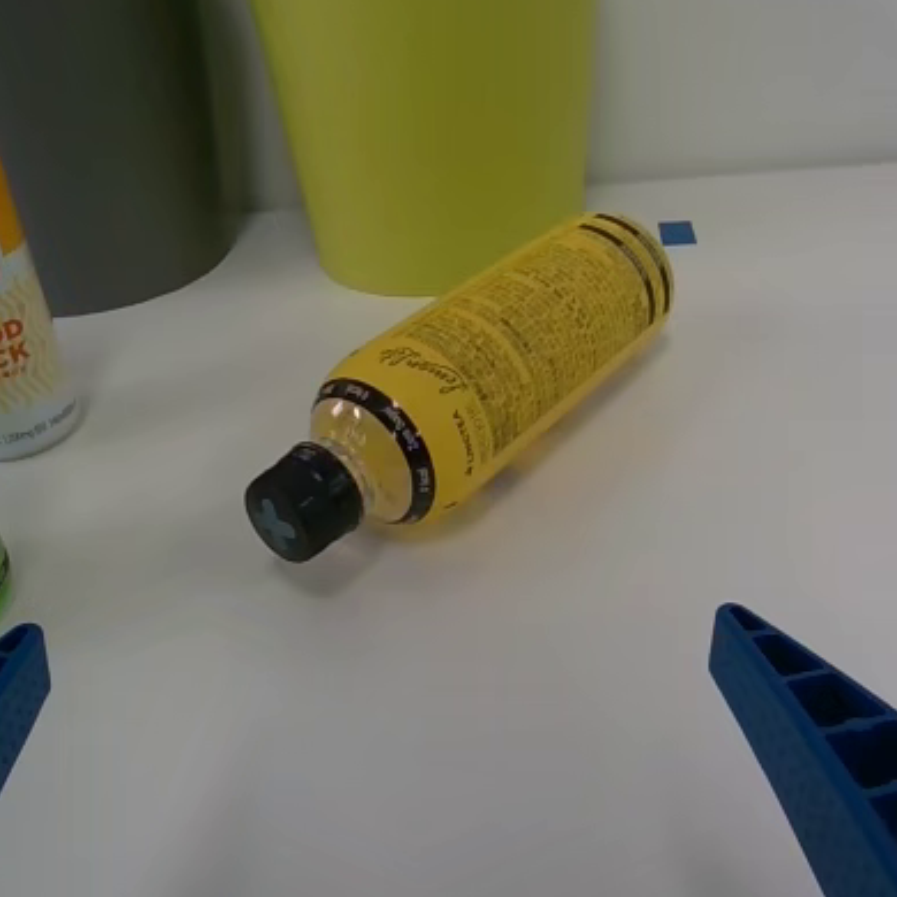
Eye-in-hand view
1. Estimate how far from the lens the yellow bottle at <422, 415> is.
The yellow bottle at <422, 415> sits about 11.1 inches away.
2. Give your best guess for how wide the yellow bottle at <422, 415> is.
roughly 2.4 inches
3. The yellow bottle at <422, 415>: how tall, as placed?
Its top is 2.5 inches up.
